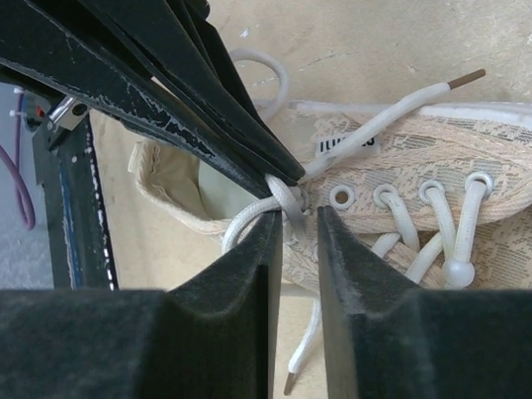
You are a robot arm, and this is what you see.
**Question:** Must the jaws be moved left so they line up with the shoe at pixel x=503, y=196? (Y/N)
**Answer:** N

